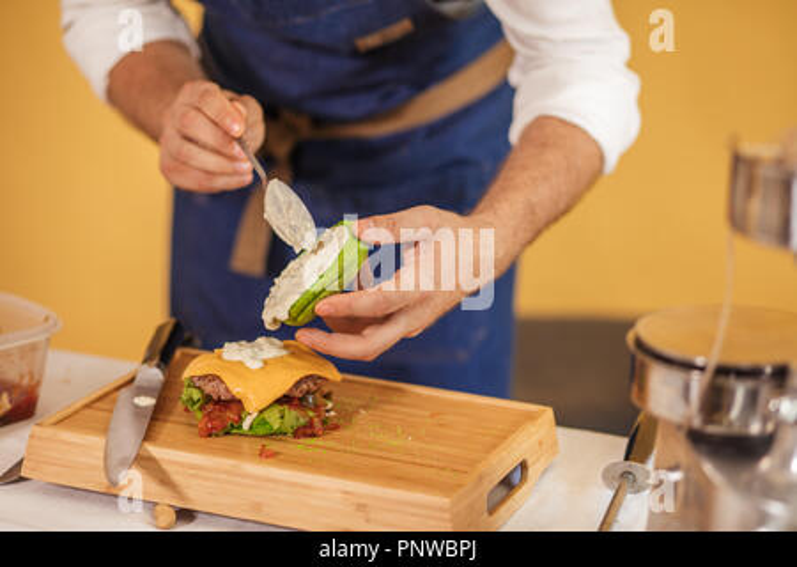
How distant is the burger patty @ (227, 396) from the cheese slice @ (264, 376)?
0.1ft
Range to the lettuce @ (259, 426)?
4.1ft
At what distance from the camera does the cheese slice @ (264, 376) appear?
4.1ft
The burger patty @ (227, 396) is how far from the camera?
4.1ft
